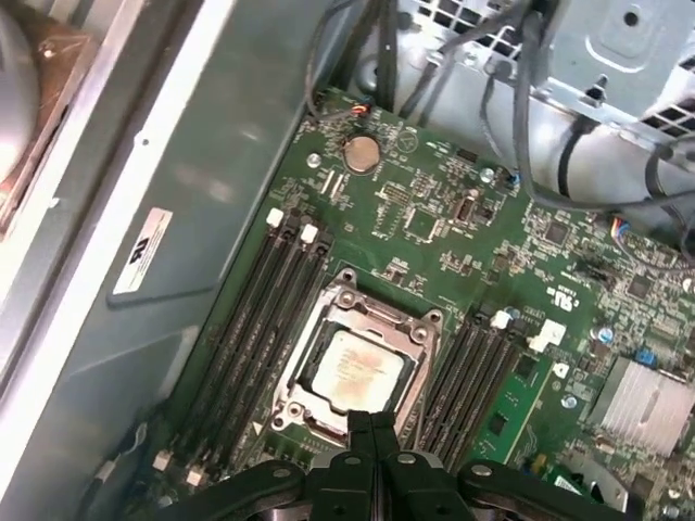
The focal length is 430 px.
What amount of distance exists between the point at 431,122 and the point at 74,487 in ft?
0.858

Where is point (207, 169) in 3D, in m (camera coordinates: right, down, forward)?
(-0.051, -0.036, 0.161)

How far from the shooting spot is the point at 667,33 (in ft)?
0.554

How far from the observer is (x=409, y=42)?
26.7 cm

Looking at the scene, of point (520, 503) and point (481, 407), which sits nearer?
point (520, 503)

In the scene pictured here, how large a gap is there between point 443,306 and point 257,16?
17.5cm

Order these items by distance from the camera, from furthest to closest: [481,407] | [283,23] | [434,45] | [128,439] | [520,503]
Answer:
[434,45], [481,407], [128,439], [283,23], [520,503]

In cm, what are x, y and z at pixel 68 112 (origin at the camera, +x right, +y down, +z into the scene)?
(-17.6, -9.8, 27.2)

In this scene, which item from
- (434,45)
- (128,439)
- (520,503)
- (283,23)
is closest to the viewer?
(520,503)

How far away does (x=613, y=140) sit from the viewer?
263 mm

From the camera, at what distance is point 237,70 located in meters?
0.146

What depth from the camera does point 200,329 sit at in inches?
9.83

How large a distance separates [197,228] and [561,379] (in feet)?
0.715

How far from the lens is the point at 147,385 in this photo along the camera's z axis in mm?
217

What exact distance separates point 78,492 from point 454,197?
23.6cm

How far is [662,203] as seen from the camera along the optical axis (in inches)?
9.20

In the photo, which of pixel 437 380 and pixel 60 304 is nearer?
pixel 60 304

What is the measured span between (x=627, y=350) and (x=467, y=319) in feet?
0.321

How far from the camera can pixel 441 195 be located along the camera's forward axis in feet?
0.820

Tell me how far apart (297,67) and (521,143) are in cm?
11.3

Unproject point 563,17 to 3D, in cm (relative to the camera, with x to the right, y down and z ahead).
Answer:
(8.7, -9.8, 16.9)

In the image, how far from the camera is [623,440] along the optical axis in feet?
0.812

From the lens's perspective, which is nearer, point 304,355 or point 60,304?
point 60,304
